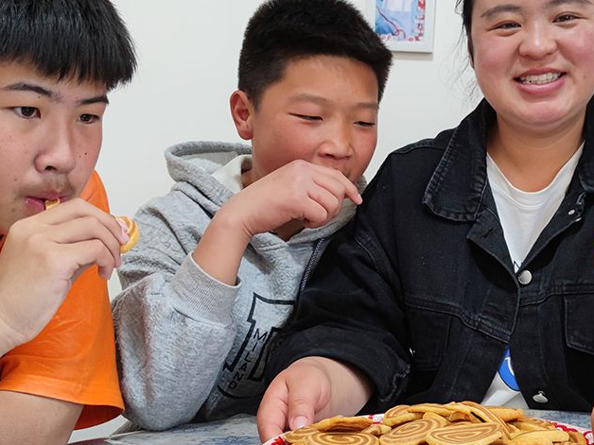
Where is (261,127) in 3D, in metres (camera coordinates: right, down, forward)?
(-0.05, -0.15, 1.53)

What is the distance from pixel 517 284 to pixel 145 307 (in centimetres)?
48

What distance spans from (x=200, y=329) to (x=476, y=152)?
0.47 metres

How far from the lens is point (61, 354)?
43.9 inches

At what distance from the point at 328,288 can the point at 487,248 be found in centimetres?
23

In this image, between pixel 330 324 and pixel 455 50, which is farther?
pixel 455 50

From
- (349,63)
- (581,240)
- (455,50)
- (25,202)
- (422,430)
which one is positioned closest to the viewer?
(422,430)

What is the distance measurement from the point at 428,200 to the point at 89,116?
1.59 ft

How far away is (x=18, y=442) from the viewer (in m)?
1.04

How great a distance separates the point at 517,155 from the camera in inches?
54.2

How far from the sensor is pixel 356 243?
54.4 inches

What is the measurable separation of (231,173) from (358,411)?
51 cm

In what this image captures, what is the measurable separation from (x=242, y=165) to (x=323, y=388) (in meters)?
0.61

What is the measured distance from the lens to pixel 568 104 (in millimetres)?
1282

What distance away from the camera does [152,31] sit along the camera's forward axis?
2.02 meters

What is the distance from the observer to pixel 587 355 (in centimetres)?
125

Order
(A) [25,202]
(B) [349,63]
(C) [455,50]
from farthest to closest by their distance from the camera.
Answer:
(C) [455,50]
(B) [349,63]
(A) [25,202]

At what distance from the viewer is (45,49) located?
106 centimetres

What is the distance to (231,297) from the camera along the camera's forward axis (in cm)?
122

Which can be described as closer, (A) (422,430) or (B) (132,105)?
(A) (422,430)

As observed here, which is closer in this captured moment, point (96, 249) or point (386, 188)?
point (96, 249)

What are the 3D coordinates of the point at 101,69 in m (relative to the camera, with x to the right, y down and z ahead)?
(-0.21, -0.17, 1.10)

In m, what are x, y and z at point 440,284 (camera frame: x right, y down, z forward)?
(0.19, 0.08, 1.31)
